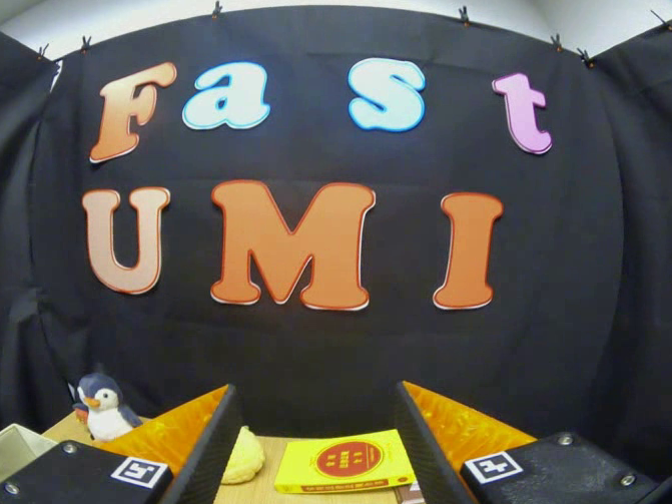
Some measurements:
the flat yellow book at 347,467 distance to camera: 19.0 in.
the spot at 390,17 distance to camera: 29.6 in.
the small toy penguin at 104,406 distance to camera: 19.4 in.
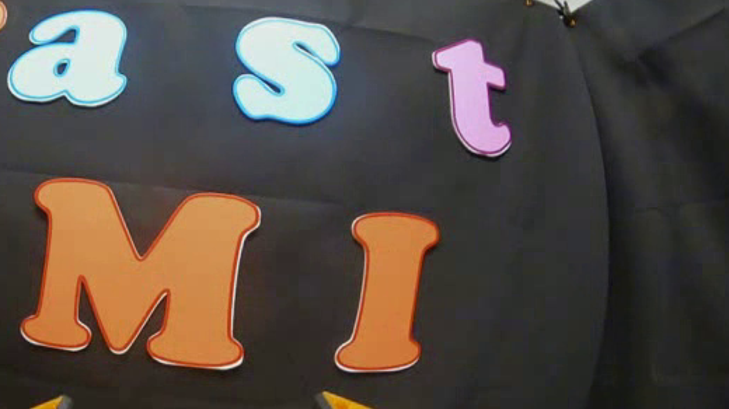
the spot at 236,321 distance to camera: 27.1 in.
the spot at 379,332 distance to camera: 30.1 in.
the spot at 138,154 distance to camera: 27.6 in.
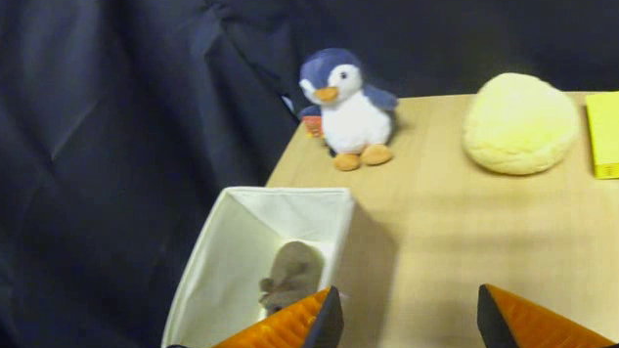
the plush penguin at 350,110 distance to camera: 20.0 in.
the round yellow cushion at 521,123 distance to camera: 13.3 in.
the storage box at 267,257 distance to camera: 18.8 in.
